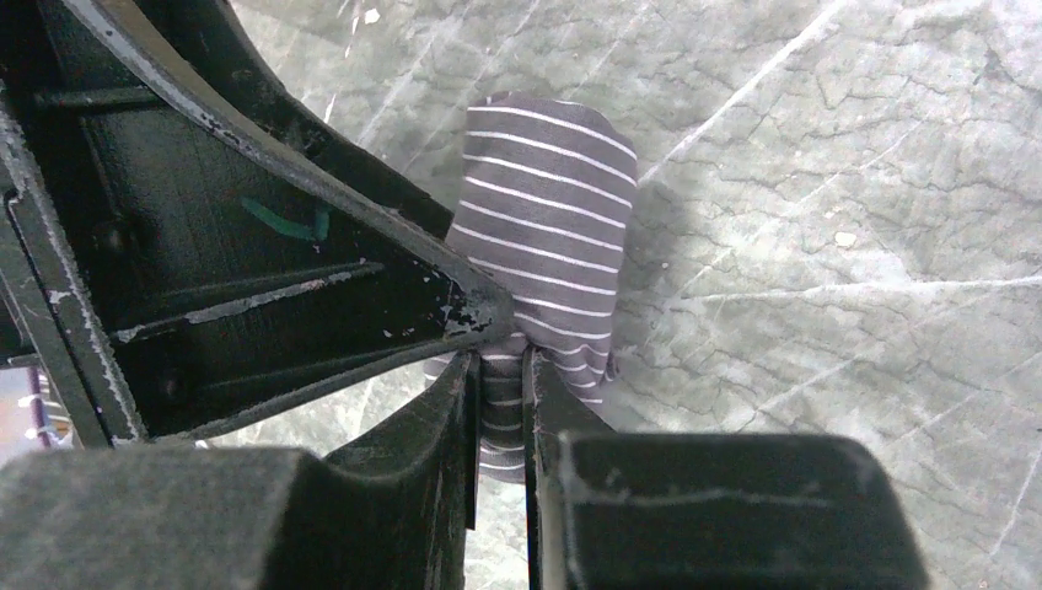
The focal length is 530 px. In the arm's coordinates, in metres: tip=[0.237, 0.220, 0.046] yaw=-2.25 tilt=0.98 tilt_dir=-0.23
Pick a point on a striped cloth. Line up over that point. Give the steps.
Striped cloth: pixel (544, 209)
Where the gripper would land: (510, 359)
Offset right in the image ≈ 0.017 m
Offset up in the image ≈ 0.039 m
Image right, in the arm's axes = (cos(yaw), sin(yaw)) = (cos(-2.25), sin(-2.25)) = (-0.628, -0.778)
Image up, in the arm's axes = (-sin(yaw), cos(yaw)) = (0.778, -0.628)
Move = offset right × image right + offset up × image up = 0.017 × (-0.628, -0.778) + 0.039 × (0.778, -0.628) = (0.020, -0.038) m
Target = tip + move = (0.237, 0.220) + (0.020, -0.038) = (0.257, 0.182) m
Length of the move = √(0.020² + (-0.038)²) = 0.043 m
Lined up before the move (within 0.02 m)? 0.043 ≥ 0.02, so no
